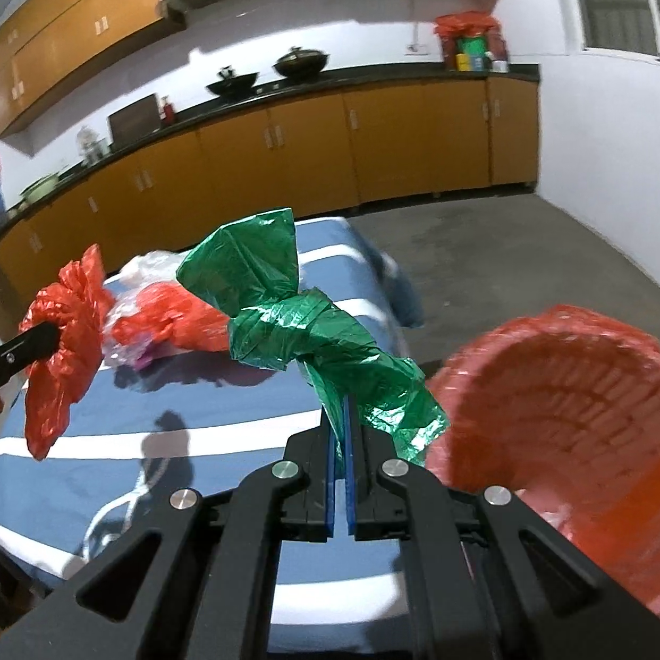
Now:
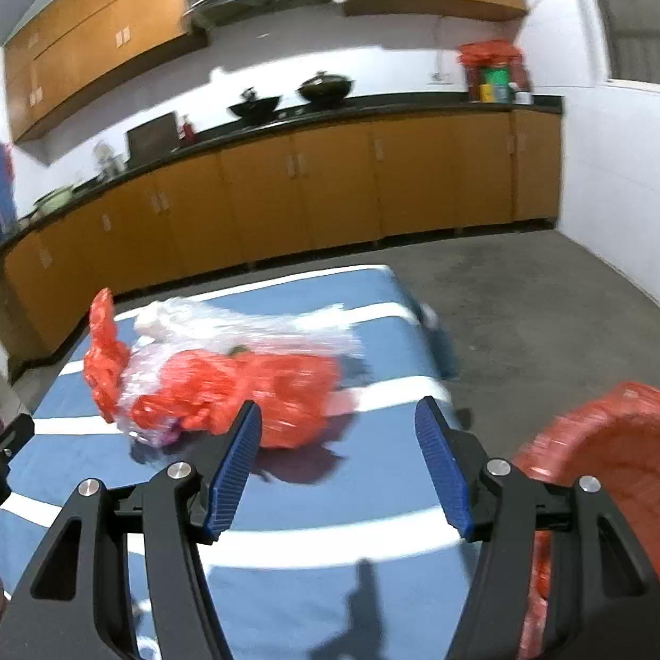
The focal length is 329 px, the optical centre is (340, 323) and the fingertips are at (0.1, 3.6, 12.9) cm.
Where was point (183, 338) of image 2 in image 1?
[158, 278]
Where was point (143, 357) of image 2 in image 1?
[124, 294]
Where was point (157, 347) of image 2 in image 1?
[136, 286]
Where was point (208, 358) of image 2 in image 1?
[174, 285]
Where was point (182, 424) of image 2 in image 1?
[153, 344]
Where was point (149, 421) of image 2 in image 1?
[126, 338]
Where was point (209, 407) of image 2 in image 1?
[173, 322]
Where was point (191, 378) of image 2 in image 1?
[160, 299]
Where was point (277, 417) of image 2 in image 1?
[223, 323]
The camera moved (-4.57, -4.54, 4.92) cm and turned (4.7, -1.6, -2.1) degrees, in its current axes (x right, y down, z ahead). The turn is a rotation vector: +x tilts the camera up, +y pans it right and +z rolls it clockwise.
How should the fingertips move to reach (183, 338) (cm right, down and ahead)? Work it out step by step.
In image 1: (158, 278)
Lens distortion: too large to triangulate
Depth ≈ 30.2 cm
Right of the camera ≈ -15.7 cm
Down from the camera ≈ 1.5 cm
Offset = (right, down, depth) - fingertips = (-15.7, 1.5, 30.2) - (0.1, 3.6, 12.9) = (-15.8, -2.1, 17.3) cm
Would the fingertips close on that exact spot? no
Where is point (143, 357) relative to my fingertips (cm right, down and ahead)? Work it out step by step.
In image 1: (124, 294)
Lens distortion: too large to triangulate
Depth ≈ 26.8 cm
Right of the camera ≈ -18.5 cm
Down from the camera ≈ 3.2 cm
Offset = (right, down, depth) - fingertips = (-18.5, 3.2, 26.8) - (0.1, 3.6, 12.9) = (-18.6, -0.4, 13.9) cm
Would the fingertips close on that exact spot? no
